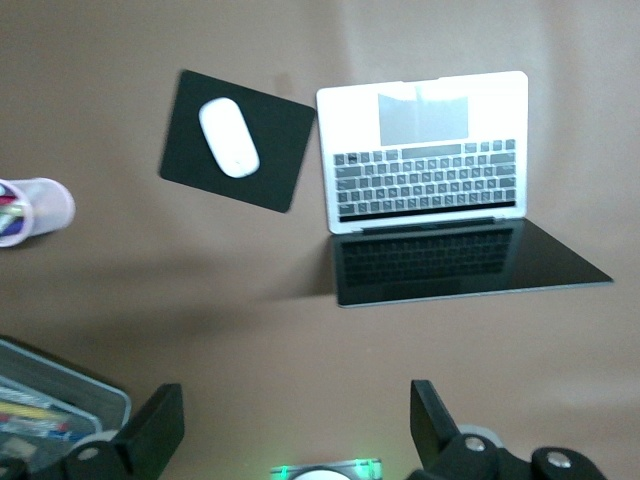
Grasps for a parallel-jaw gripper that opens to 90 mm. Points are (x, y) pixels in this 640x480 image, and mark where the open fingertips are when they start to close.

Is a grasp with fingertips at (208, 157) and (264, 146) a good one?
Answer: Yes

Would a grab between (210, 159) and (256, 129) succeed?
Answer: Yes

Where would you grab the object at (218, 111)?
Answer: [[207, 149], [255, 128]]

